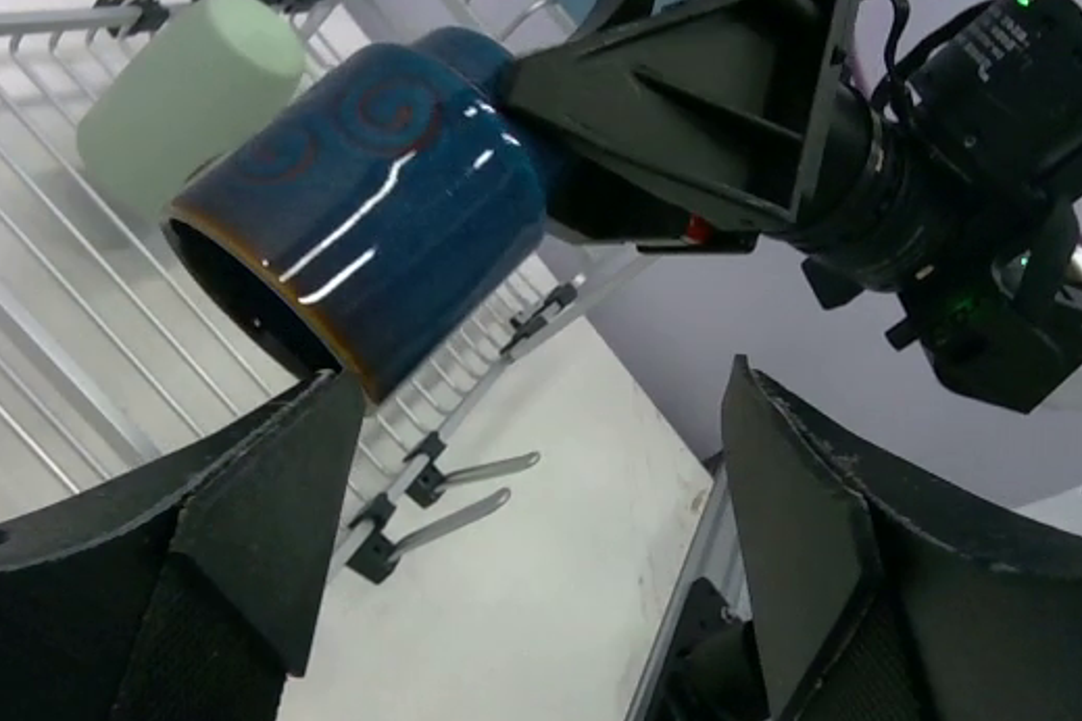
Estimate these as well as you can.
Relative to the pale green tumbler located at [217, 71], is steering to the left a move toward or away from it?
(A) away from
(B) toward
(B)
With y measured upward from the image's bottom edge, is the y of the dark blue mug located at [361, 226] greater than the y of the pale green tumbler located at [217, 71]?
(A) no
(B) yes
(A)
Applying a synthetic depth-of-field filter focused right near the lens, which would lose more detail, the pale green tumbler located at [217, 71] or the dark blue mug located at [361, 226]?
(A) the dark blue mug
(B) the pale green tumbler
(B)
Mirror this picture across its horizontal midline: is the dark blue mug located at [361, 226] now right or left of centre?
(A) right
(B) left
(B)
